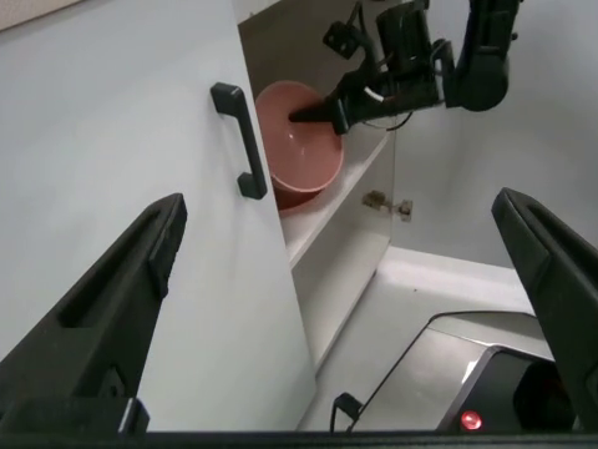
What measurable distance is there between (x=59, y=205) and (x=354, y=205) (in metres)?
0.696

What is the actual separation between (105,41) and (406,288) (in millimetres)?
840

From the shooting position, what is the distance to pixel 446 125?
2.203ft

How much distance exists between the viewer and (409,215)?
2.684 ft

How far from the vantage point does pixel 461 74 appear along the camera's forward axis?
45.1 centimetres

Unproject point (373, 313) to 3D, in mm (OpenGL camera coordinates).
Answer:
(162, -196, -890)

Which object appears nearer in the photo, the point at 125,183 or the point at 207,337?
the point at 125,183

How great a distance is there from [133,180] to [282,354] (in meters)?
0.329

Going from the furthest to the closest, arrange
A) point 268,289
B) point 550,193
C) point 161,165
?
1. point 550,193
2. point 268,289
3. point 161,165

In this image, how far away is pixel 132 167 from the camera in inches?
9.35

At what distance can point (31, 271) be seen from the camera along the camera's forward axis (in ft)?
0.668

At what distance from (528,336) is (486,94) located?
36.3 cm

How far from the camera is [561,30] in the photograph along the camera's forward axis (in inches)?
20.96

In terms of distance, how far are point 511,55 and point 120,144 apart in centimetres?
56.4

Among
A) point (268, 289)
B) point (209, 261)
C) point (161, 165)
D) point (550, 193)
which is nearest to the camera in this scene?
point (161, 165)

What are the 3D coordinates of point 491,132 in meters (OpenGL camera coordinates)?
(0.311, 0.148, -0.652)

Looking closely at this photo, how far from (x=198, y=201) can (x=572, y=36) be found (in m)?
0.549

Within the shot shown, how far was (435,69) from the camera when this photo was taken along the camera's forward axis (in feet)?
1.544

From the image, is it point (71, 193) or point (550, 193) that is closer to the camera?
point (71, 193)

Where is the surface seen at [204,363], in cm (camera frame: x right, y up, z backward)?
(-8.1, -11.9, -35.1)

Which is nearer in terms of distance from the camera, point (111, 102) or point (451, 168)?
point (111, 102)

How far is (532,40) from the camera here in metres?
0.551

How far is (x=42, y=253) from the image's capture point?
0.676ft
